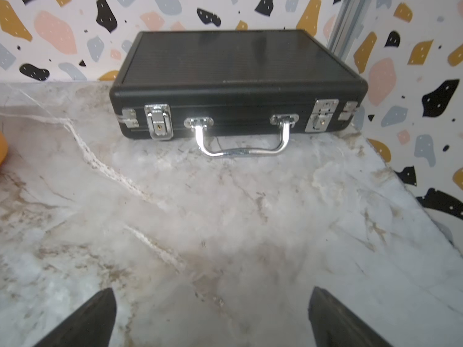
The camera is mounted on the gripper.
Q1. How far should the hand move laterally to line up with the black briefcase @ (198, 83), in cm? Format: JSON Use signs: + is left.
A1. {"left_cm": 2}

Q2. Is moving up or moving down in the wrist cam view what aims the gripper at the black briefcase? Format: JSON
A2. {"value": "up"}

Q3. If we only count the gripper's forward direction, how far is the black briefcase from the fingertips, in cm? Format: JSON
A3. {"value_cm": 19}

